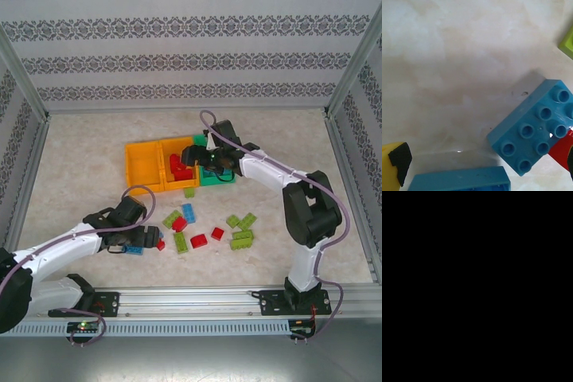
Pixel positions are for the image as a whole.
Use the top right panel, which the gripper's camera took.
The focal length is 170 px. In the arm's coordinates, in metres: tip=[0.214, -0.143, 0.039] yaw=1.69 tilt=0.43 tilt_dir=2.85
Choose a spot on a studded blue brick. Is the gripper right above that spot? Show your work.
Studded blue brick: at (538, 125)
Going straight down, the gripper lands at: (481, 135)
Gap right in the image ≈ 0.035 m
Gap up in the image ≈ 0.012 m
Image right, in the arm's axes = (cos(yaw), sin(yaw)) = (cos(1.69), sin(1.69)) = (-0.119, 0.993)
Image up, in the arm's axes = (-sin(yaw), cos(yaw)) = (-0.993, -0.119)
Move = gap right × image right + gap up × image up = 0.035 × (-0.119, 0.993) + 0.012 × (-0.993, -0.119) = (-0.016, 0.033) m
Target = tip + move = (0.214, -0.143) + (-0.016, 0.033) = (0.198, -0.110) m
Length of the move = √((-0.016)² + 0.033²) = 0.037 m
Lined up (within 0.02 m)? 0.037 ≥ 0.02, so no
